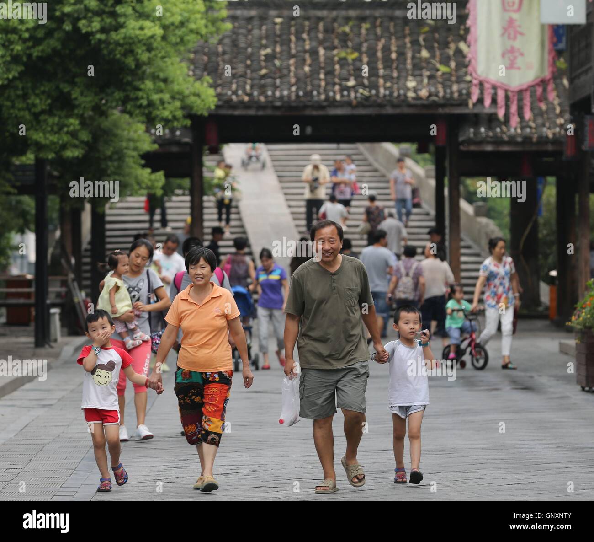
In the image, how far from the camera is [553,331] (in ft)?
76.1

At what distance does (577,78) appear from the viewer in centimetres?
1944

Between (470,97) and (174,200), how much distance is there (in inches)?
601

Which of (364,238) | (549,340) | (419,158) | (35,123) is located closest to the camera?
(35,123)

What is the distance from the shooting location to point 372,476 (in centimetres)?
859

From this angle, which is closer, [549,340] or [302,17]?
[549,340]

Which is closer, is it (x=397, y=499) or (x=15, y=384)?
(x=397, y=499)

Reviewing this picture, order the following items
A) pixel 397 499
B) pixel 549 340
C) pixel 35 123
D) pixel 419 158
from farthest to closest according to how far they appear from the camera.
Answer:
pixel 419 158 > pixel 549 340 > pixel 35 123 > pixel 397 499

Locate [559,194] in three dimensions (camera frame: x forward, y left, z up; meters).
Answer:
(25.08, -5.54, 1.62)

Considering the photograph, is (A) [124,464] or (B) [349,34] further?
(B) [349,34]

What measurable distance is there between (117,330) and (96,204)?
9.85 m

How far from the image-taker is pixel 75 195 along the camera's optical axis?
797 inches

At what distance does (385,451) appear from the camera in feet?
32.2

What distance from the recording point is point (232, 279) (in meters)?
16.7

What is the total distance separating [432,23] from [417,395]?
17831mm

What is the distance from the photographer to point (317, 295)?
8.11 m

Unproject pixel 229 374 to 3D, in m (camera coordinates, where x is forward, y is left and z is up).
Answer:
(8.38, 0.48, -0.73)

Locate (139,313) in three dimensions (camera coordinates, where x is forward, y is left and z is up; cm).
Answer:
(1091, 145, -39)

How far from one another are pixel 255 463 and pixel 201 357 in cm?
132

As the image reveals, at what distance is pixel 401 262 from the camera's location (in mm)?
18234

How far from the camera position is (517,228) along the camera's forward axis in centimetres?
2827

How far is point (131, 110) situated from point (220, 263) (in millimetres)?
5698

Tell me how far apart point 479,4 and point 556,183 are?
24.4 ft
